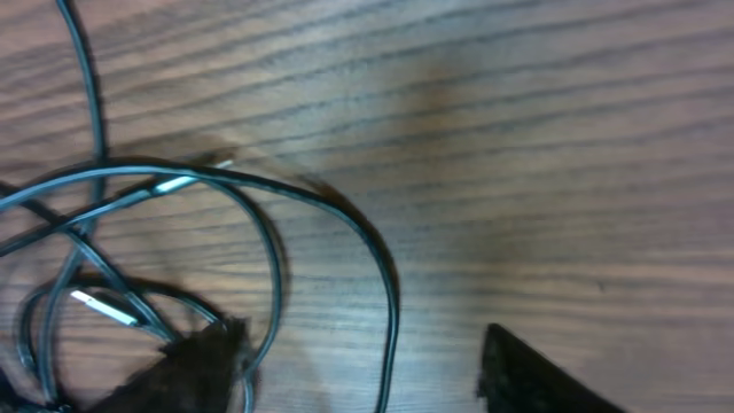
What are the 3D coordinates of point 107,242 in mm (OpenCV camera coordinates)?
(-118, 18, 170)

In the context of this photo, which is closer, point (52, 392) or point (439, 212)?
point (439, 212)

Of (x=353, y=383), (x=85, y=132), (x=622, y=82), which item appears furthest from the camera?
(x=353, y=383)

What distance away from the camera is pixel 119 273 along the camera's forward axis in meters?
0.175

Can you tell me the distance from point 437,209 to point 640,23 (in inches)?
3.56

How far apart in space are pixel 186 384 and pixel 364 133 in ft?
0.328

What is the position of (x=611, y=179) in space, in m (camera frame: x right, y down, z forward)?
(0.092, -0.009, 0.137)

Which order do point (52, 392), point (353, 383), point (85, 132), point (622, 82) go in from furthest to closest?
point (52, 392) → point (353, 383) → point (85, 132) → point (622, 82)

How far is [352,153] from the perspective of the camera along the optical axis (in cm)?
14.4

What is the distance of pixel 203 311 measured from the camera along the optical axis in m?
0.174

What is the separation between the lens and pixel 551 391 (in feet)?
0.204

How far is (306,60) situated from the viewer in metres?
0.134

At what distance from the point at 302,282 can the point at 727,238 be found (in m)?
0.169

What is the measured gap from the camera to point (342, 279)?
163mm

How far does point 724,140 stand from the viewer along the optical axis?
12.9cm

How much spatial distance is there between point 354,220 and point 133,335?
0.133m

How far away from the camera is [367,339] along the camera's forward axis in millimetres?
173

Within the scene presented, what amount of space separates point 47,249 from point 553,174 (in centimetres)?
22.6

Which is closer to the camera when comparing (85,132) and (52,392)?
(85,132)

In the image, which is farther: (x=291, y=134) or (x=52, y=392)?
(x=52, y=392)

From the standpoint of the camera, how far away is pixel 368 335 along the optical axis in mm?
172

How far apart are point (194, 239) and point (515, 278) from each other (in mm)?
139

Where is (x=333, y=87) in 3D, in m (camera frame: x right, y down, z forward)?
(-0.011, -0.043, 0.137)
